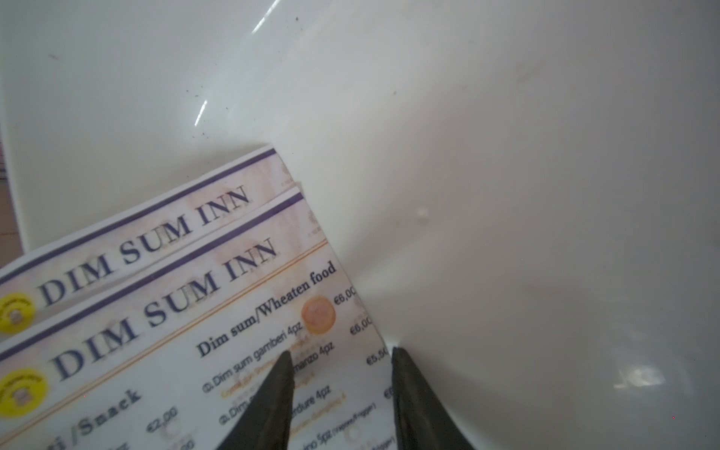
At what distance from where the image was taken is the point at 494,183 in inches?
2.90

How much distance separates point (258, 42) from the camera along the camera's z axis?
11.1 cm

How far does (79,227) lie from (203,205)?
5.5cm

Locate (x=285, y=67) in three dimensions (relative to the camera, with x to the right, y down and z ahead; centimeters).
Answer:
(-2.6, -6.2, 10.8)

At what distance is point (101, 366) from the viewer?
87 mm

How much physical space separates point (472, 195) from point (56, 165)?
0.522 feet

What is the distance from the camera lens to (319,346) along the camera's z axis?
0.096 metres

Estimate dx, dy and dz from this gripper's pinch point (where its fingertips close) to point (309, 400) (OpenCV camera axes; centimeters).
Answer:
(-1.4, 1.1, -0.2)

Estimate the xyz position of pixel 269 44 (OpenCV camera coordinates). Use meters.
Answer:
(-0.033, -0.072, 0.109)

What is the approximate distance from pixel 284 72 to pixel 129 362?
11.9 cm

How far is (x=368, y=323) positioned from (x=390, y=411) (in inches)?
1.20

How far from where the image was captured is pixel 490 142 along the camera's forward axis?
2.87 inches

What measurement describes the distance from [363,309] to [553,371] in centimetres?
6.0

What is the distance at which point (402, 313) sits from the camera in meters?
0.094

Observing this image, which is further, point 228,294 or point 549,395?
point 228,294

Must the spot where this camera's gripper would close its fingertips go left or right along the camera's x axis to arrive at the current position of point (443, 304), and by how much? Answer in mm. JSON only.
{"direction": "right", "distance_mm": 33}

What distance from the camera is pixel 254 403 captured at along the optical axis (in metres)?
0.069

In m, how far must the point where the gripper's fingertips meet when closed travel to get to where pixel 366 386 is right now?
0.011

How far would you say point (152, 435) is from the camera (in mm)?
85

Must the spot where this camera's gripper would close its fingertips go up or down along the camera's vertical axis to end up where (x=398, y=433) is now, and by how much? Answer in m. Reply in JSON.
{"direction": "down", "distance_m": 0.019}

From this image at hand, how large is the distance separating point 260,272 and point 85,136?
0.305 feet

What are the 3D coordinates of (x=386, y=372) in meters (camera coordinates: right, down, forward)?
(0.016, 0.054, 0.096)

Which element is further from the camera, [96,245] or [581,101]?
[96,245]

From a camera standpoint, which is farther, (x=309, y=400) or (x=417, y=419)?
(x=309, y=400)

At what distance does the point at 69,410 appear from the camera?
0.084m
